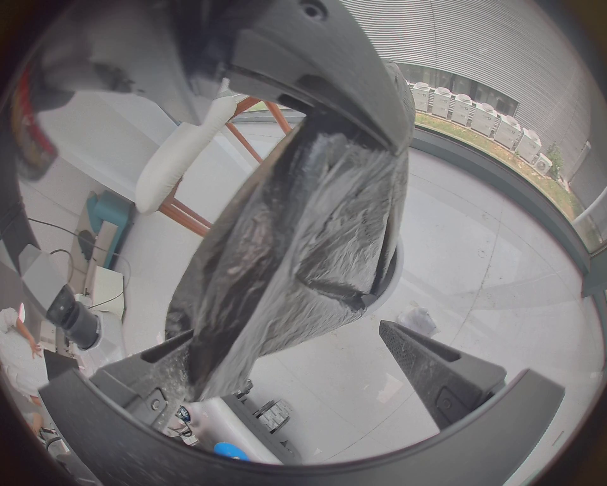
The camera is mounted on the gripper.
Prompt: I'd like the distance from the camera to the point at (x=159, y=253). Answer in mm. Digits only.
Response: 1014

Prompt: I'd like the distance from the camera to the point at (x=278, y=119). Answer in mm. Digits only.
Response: 412

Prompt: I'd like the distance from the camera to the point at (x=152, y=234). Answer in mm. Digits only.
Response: 1206

